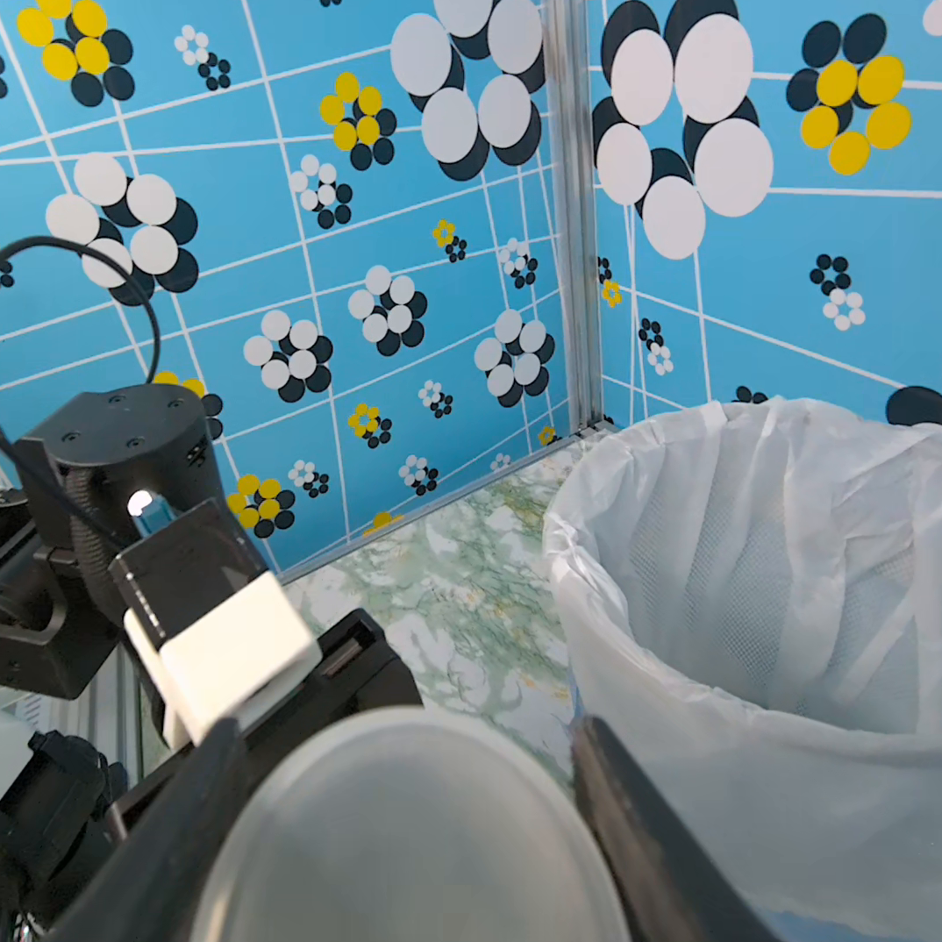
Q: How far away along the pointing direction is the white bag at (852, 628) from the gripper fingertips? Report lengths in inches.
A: 9.3 in.
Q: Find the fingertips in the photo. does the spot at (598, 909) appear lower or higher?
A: Lower.
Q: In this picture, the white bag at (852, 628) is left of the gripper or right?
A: Right.
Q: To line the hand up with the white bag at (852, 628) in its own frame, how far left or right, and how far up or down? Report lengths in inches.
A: 12.1 in to the right; 8.2 in down.
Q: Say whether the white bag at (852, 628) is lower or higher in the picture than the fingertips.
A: Higher.
